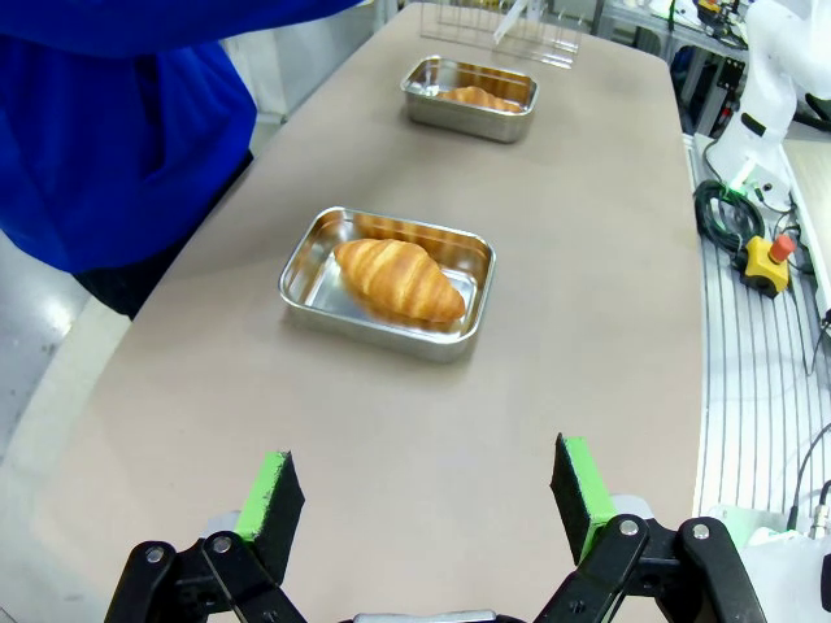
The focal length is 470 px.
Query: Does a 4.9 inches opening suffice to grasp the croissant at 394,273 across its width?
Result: yes
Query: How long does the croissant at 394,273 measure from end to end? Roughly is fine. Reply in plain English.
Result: The maximum extent of the croissant at 394,273 is roughly 5 inches.
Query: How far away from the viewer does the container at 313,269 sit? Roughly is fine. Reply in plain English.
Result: The container at 313,269 lies at roughly 19 inches from the camera.
